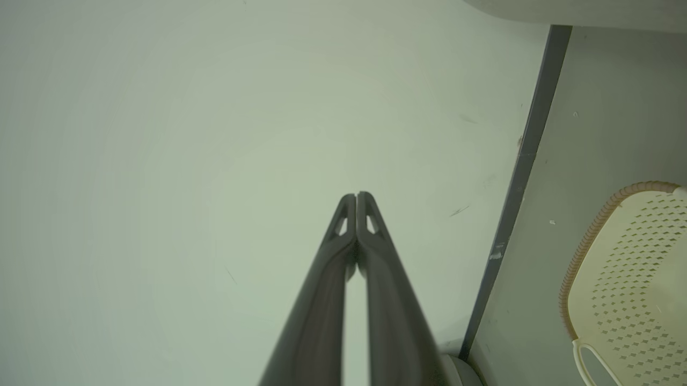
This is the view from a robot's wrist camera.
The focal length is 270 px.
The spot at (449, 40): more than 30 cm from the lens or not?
yes
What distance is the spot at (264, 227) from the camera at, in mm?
approx. 654 mm
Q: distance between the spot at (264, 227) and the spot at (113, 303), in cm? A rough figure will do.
approx. 52 cm
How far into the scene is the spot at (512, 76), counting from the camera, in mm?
approx. 507 mm
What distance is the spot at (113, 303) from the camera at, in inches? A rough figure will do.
approx. 29 in
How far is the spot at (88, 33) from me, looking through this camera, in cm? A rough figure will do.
approx. 39 cm
